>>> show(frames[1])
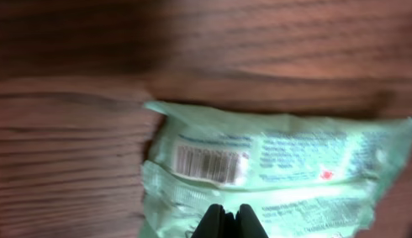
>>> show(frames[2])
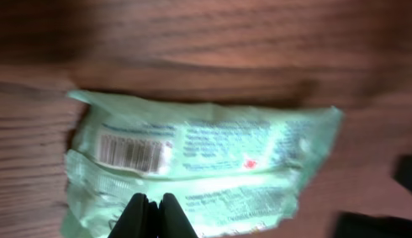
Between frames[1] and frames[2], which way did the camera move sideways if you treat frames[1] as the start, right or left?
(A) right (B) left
(A) right
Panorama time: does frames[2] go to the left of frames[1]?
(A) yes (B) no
(B) no
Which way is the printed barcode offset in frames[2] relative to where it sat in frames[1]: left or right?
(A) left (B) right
(A) left
